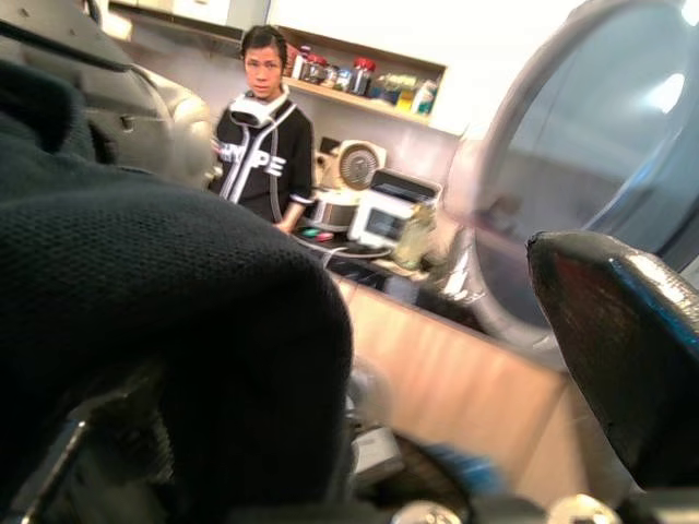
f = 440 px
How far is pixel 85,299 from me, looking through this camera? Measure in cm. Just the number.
6

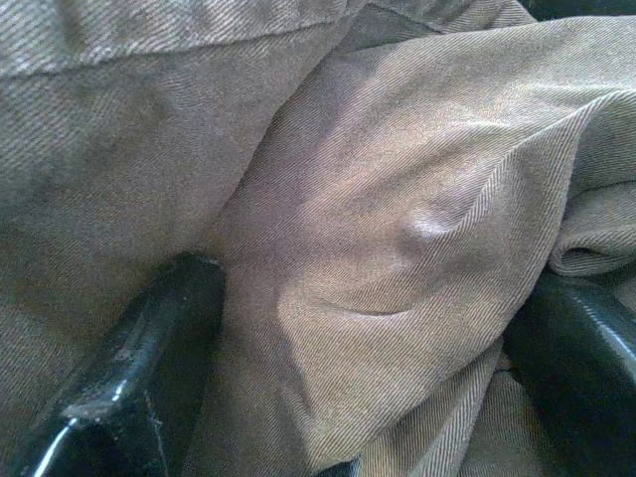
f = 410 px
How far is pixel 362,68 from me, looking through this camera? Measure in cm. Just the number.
10

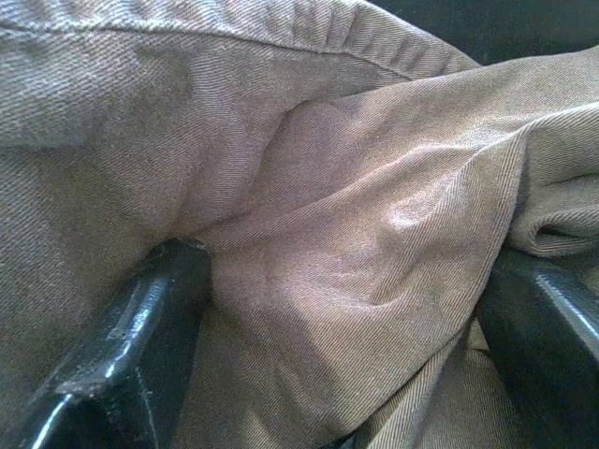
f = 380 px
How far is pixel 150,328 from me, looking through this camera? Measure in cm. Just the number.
6

